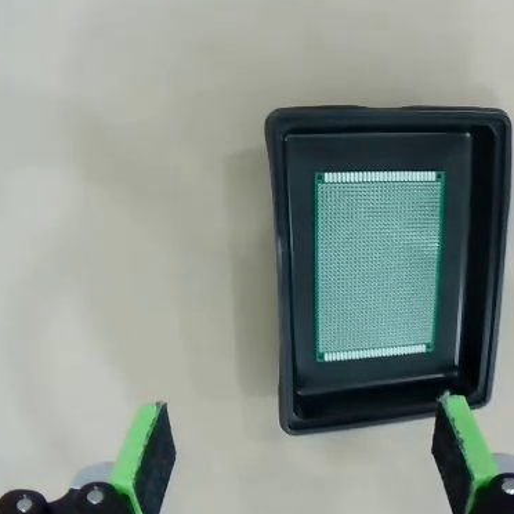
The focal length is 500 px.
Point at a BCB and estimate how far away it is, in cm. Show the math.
Location: (377, 265)
Opposite edges: (315, 266), (441, 266)
Apparent size = 441 − 315 = 126 px
Real size ≈ 8.1 cm
Depth = focal length × real size ÷ apparent size = 500 × 8.1 ÷ 126 = 32.1 cm
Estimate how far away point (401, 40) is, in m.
0.268
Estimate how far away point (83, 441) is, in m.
0.312
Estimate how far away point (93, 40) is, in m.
0.245
